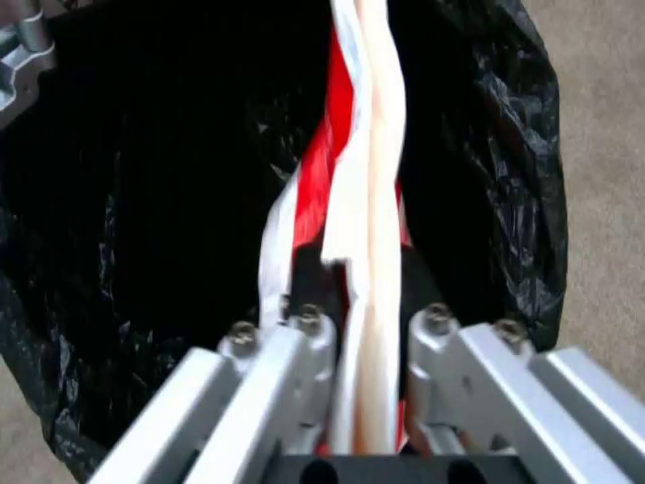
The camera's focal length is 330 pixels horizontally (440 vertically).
the surface at x=547, y=335 depth: 0.147m
the surface at x=608, y=100 depth: 0.570m
the surface at x=533, y=197 depth: 0.144m
the surface at x=570, y=154 depth: 0.535m
